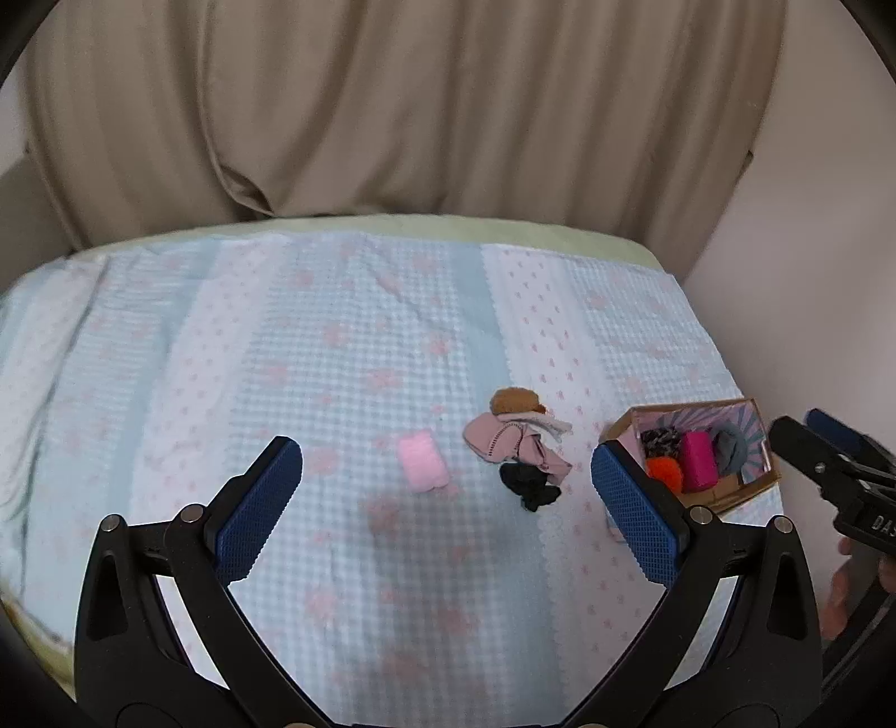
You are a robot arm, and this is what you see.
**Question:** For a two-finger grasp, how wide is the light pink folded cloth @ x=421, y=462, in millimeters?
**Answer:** 50

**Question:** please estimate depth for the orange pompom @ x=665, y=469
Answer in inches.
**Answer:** 15.6

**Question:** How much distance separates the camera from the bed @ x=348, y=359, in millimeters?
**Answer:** 515

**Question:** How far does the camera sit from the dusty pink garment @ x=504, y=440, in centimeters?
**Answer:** 44.3

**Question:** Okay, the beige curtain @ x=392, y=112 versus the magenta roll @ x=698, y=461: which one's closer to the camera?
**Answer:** magenta roll

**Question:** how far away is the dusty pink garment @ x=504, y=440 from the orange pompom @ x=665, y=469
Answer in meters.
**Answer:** 0.244

